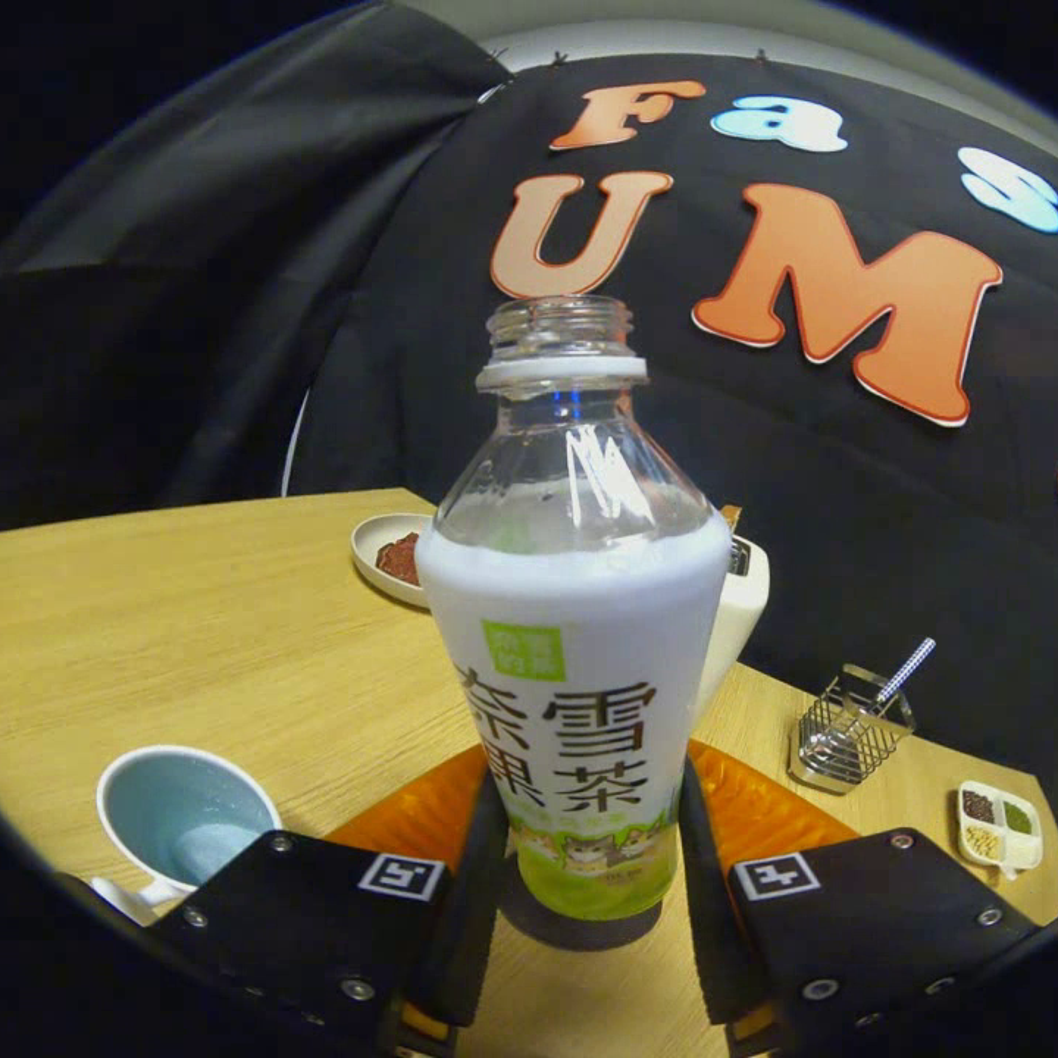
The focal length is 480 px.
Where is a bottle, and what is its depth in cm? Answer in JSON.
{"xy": [573, 541], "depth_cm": 6.9}
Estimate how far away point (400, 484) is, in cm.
74.2
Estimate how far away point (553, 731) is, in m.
0.08
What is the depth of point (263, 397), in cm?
70.6
